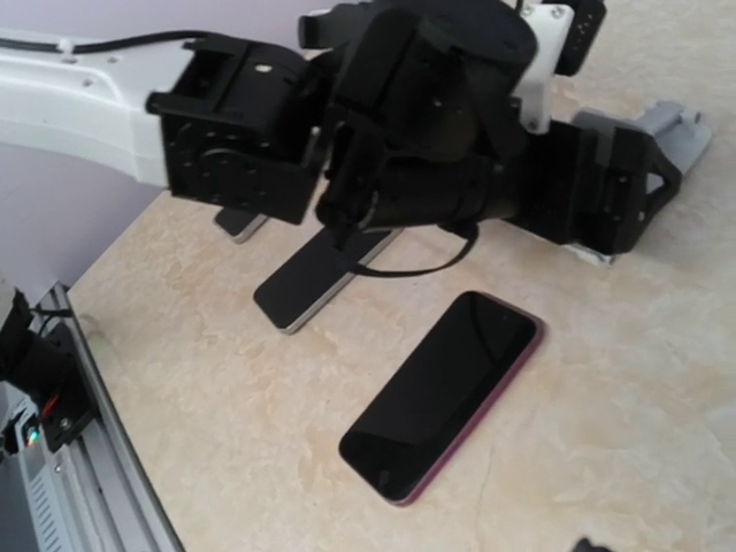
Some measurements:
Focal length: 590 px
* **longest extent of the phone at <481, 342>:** 147 millimeters
